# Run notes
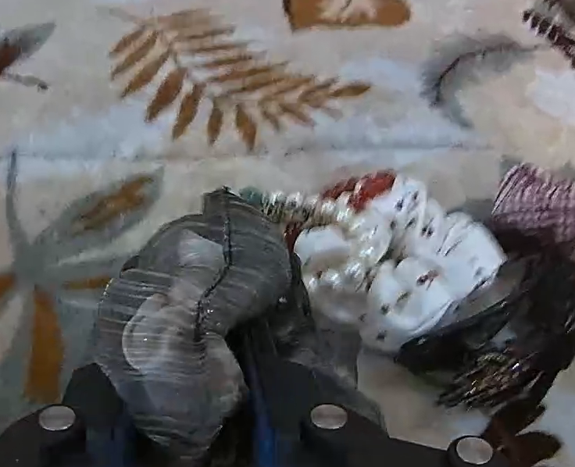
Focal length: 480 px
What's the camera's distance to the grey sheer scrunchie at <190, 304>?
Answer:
Approximately 3.8 inches
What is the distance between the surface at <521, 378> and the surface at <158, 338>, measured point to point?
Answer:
Approximately 5.9 inches
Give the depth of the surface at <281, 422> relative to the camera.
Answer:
Approximately 3.2 inches
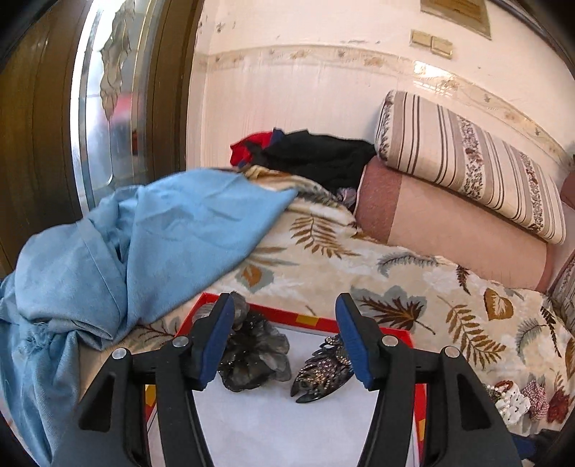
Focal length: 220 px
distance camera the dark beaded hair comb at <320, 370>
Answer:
Approximately 7.0 inches
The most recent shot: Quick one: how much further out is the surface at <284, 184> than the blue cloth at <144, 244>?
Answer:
Approximately 11.8 inches
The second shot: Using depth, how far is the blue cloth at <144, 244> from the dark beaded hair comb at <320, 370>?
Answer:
Approximately 11.7 inches
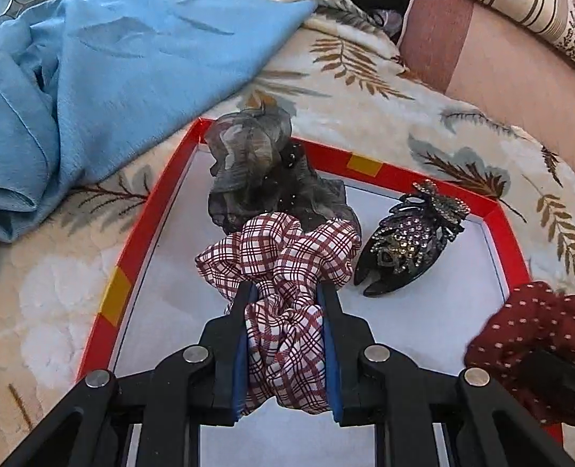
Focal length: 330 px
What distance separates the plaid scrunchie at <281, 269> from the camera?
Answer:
Approximately 4.6 inches
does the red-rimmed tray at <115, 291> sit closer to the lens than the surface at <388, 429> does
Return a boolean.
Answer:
False
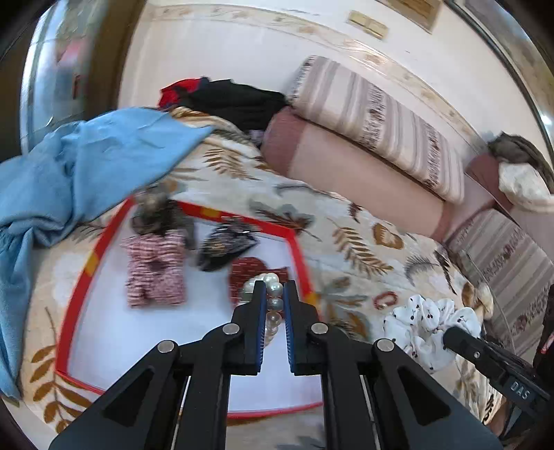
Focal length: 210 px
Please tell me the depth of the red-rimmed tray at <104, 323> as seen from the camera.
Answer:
Approximately 5.6 inches
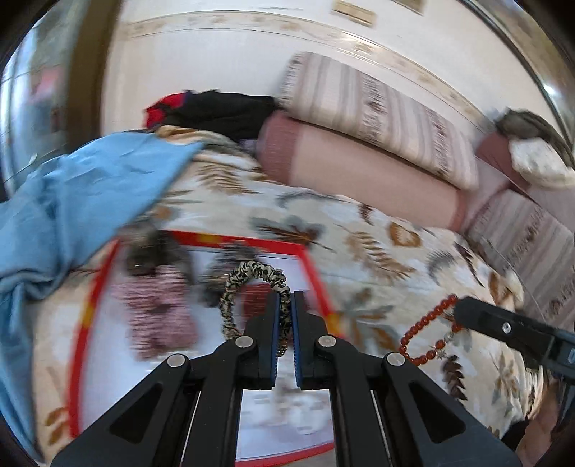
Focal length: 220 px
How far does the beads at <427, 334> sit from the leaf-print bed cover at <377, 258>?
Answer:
Approximately 7.0 inches
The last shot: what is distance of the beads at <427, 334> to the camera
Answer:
Approximately 11.1 inches
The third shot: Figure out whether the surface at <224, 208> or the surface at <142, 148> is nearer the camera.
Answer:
The surface at <224, 208>
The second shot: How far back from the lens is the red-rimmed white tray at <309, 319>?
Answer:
Approximately 9.6 inches
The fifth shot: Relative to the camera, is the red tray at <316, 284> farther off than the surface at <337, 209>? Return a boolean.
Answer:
False
